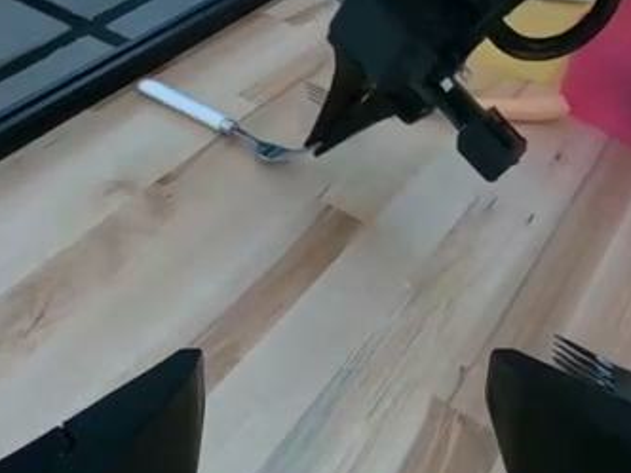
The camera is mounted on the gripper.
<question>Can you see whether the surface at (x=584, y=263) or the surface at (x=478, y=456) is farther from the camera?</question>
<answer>The surface at (x=584, y=263)</answer>
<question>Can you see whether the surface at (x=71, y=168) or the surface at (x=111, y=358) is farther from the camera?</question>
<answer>The surface at (x=71, y=168)</answer>
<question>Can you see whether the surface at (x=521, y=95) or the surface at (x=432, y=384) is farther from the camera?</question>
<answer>The surface at (x=521, y=95)</answer>
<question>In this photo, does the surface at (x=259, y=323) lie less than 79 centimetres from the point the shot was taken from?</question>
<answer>Yes</answer>
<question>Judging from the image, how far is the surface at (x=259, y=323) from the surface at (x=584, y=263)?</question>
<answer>Approx. 20.7 centimetres</answer>
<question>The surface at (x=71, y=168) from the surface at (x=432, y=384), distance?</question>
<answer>Approx. 27.2 centimetres</answer>
